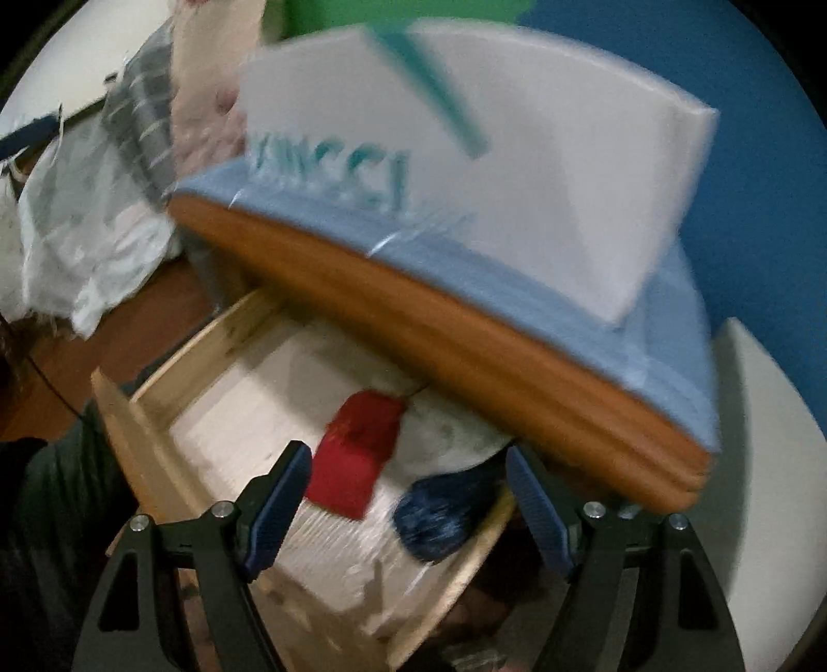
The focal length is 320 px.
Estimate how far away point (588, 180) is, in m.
0.10
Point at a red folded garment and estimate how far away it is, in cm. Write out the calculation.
Location: (357, 455)
Endpoints: (322, 436), (385, 464)
Apparent span = √((385 - 322)² + (464 - 436)²) = 69 px
True span ≈ 6.3 cm
Distance from the camera = focal length × true span / apparent span = 320 × 6.3 / 69 = 29.2 cm
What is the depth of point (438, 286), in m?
0.13
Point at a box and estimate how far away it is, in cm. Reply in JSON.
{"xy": [543, 181], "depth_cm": 10.7}
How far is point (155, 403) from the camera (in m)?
0.27
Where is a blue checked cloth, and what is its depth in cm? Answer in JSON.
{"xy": [465, 269], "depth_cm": 12.9}
